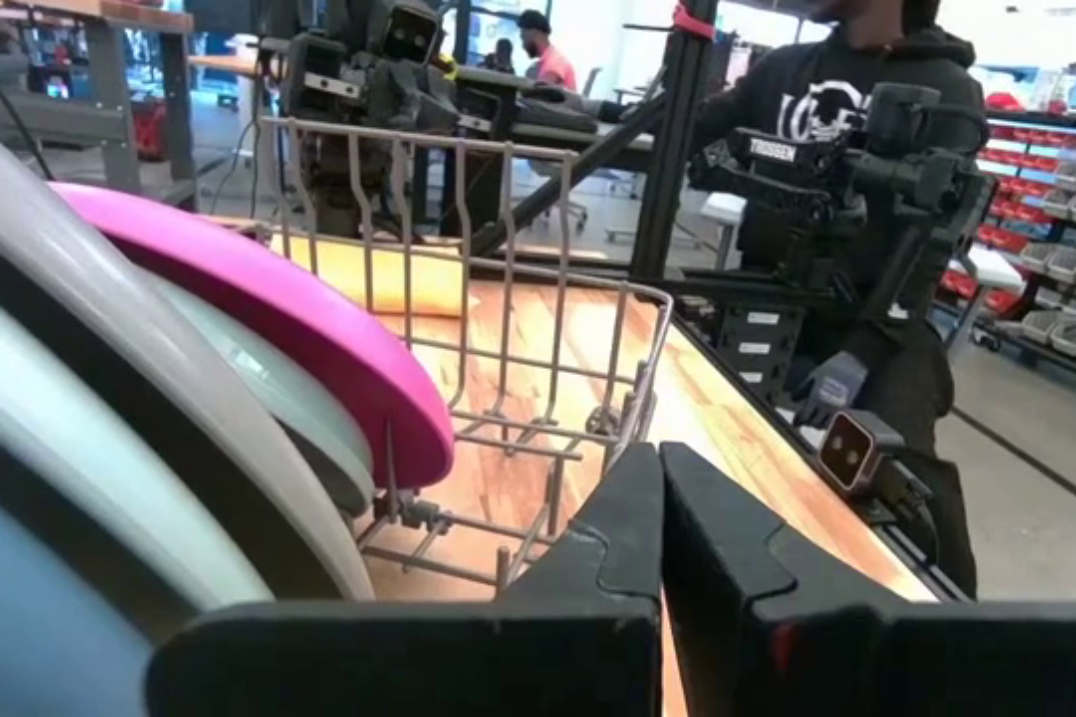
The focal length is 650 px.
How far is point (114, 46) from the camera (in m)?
2.15
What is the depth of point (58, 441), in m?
0.07
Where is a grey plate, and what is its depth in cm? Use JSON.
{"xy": [40, 259], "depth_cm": 6.8}
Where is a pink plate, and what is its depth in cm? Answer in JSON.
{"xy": [204, 257], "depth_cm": 18.0}
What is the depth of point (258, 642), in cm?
3.6
